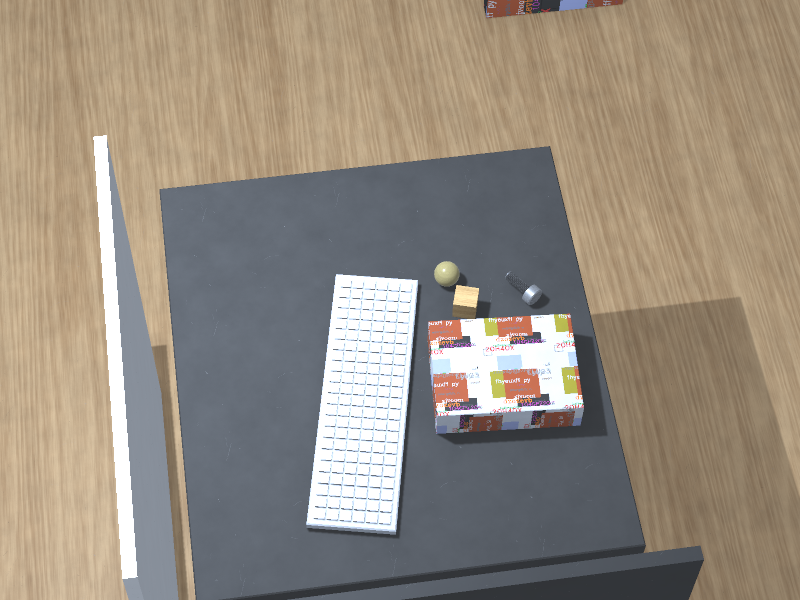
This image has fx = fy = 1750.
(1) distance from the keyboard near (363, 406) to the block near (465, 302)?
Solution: I'd say 0.23 m.
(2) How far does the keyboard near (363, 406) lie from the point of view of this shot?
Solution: 2.62 m.
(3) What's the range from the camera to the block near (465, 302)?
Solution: Close to 2.70 m.
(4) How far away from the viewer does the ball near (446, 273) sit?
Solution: I'd say 2.73 m.
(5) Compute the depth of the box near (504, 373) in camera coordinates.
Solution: Roughly 2.61 m from the viewpoint.
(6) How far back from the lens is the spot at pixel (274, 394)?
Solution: The spot at pixel (274, 394) sits about 2.65 m away.
